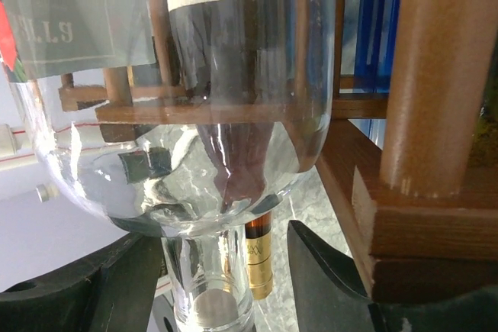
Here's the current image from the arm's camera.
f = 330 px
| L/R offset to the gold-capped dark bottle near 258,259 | Right by 22 mm |
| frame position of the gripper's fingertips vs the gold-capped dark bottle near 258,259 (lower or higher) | Higher |
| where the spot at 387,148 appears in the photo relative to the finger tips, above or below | Above |
